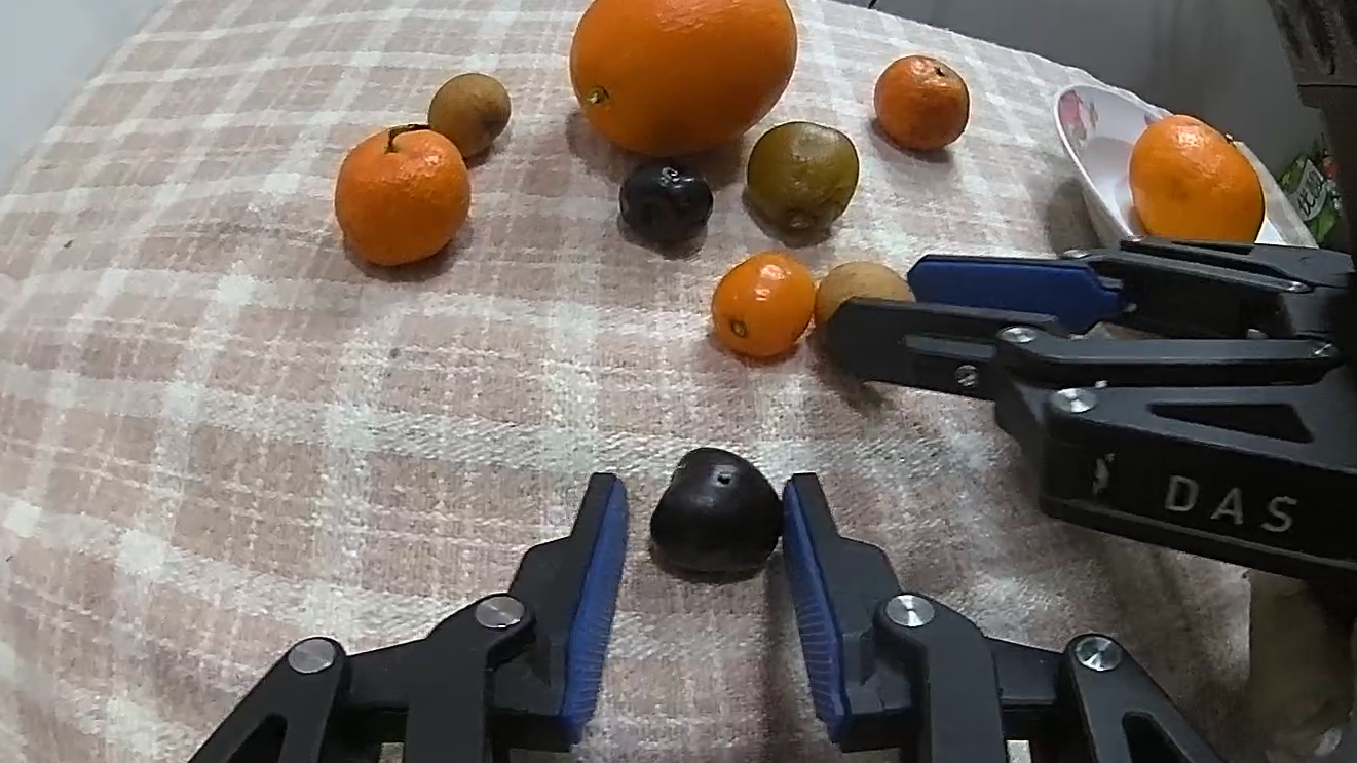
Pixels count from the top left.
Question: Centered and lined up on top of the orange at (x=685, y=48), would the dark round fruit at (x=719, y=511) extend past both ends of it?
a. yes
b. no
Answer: b.

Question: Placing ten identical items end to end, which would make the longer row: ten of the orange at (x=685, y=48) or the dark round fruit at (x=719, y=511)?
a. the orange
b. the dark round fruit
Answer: a.

